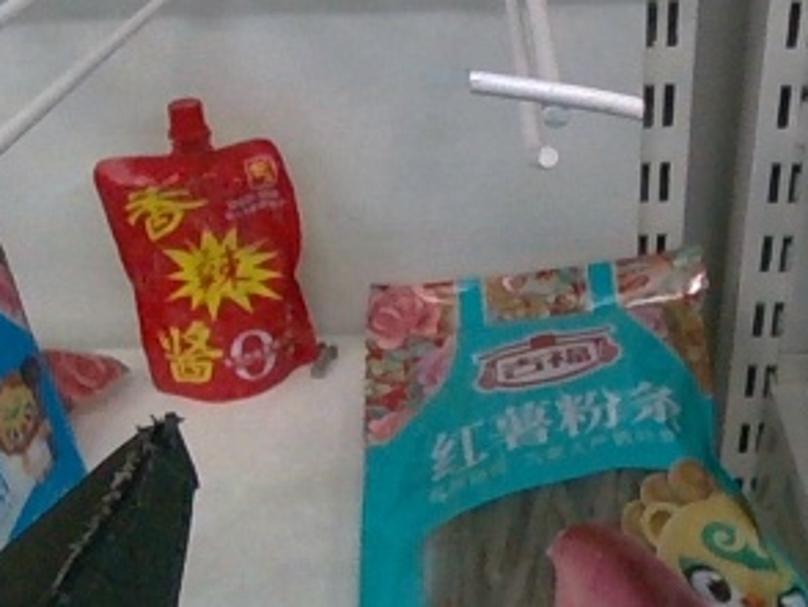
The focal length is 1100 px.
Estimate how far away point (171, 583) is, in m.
0.094
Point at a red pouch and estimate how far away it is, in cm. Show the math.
Position in the image: (204, 221)
Edges: (126, 272), (298, 224)
Apparent size = sqrt((298 - 126)^2 + (272 - 224)^2) = 179 px
Actual size: about 9.4 cm
Depth = focal length * actual size / apparent size = 1100 * 9.4 / 179 = 57.8 cm
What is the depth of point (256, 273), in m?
0.600
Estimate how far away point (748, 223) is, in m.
0.667
